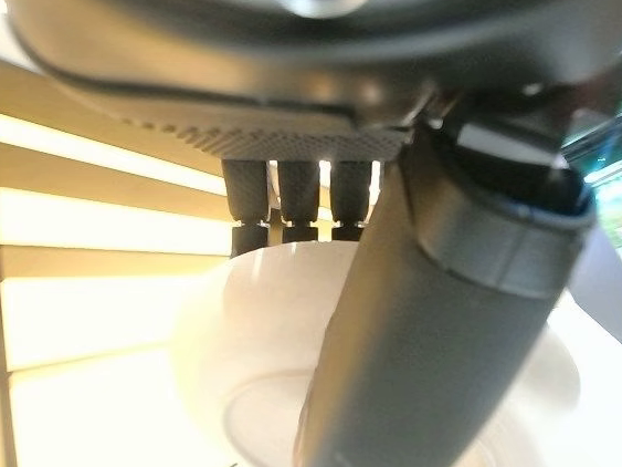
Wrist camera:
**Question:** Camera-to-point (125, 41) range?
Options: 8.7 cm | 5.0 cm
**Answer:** 5.0 cm

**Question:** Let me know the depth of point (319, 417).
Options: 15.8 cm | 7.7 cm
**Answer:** 7.7 cm

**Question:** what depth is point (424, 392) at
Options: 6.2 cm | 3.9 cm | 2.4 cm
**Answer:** 6.2 cm

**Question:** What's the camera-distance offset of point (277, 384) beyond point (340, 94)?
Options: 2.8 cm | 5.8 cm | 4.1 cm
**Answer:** 4.1 cm

